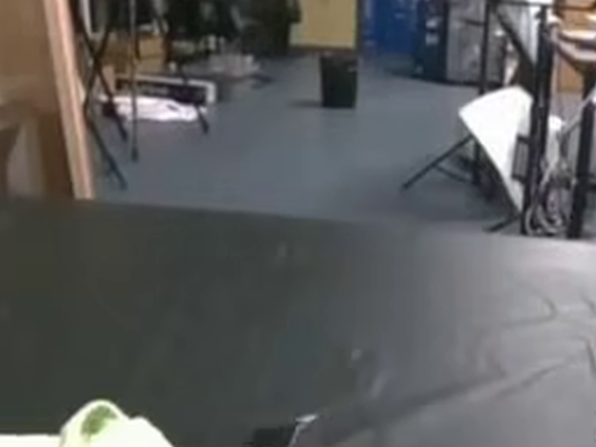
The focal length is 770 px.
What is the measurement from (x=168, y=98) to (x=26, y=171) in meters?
3.81

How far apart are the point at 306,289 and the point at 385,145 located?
12.845 feet

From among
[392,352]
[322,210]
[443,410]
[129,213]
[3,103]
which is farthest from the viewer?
[322,210]

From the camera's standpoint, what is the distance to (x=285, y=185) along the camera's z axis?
361.9 centimetres

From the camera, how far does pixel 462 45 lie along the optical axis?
632.9 cm

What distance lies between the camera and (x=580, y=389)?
0.39m

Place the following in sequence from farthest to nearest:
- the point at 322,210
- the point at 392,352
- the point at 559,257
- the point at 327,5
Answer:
the point at 327,5 → the point at 322,210 → the point at 559,257 → the point at 392,352

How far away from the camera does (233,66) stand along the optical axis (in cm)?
620.4

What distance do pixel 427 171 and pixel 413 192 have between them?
0.17 m

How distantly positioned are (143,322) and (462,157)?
3738 mm

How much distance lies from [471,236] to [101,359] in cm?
30.0

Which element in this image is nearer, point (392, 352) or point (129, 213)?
point (392, 352)

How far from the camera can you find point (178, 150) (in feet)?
13.76

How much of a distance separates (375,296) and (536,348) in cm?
11.4

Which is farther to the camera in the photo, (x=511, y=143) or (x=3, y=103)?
(x=511, y=143)

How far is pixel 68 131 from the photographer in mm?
1183

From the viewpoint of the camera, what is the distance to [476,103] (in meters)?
3.26

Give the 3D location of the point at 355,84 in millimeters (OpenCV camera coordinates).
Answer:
(419, -975, 5471)

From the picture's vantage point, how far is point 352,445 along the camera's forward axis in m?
0.35

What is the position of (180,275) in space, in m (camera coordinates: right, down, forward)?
(-0.077, 0.036, 0.538)

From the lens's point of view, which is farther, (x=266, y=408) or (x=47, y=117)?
(x=47, y=117)

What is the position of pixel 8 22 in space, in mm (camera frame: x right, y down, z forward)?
(-537, -379, 1575)

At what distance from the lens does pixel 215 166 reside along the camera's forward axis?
12.835ft
